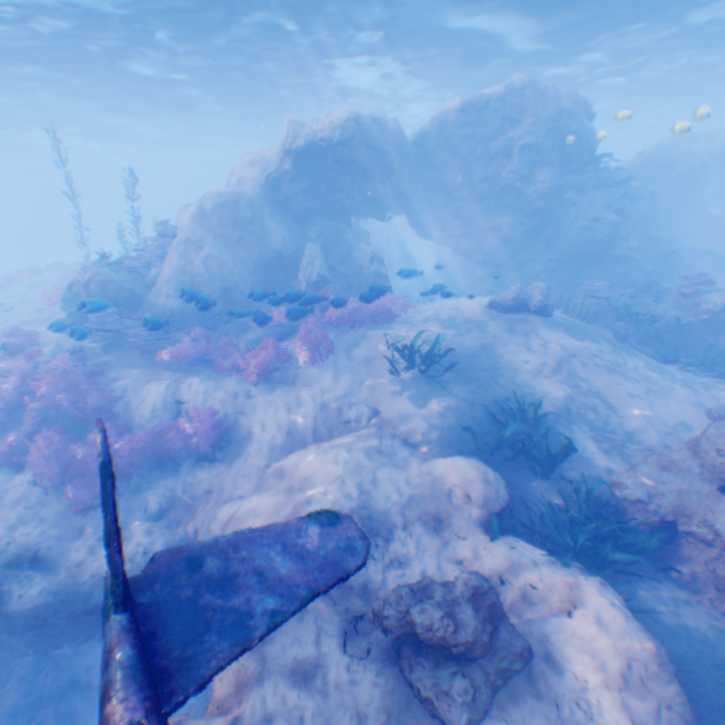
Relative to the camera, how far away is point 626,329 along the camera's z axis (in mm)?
15195

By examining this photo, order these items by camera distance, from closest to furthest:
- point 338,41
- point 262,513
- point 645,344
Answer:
point 262,513 → point 645,344 → point 338,41

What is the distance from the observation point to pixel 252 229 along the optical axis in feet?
55.6

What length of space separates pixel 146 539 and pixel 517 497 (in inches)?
299

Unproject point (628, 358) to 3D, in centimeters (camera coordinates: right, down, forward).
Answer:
(742, -10, 1335)

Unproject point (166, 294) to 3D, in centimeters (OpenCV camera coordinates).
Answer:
(-659, -226, 1536)

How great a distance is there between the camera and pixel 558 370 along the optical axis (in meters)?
11.9

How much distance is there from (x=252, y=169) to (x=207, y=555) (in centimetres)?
1742

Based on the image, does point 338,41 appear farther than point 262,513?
Yes

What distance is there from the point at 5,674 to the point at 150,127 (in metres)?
41.3

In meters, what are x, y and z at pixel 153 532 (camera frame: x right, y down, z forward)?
(-4.50, 3.64, 9.86)

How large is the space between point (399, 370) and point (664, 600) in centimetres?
710

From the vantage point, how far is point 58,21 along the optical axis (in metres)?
17.2

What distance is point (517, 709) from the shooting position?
4.90 meters

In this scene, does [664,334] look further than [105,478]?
Yes

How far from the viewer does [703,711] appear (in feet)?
17.9

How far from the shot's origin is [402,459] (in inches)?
377

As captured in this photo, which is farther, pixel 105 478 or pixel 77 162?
pixel 77 162

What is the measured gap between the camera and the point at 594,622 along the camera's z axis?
18.0 ft

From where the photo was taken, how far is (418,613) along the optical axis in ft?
16.2

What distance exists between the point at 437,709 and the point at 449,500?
396 cm

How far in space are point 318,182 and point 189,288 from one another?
28.6 feet

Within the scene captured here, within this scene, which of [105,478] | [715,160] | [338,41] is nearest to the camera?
[105,478]
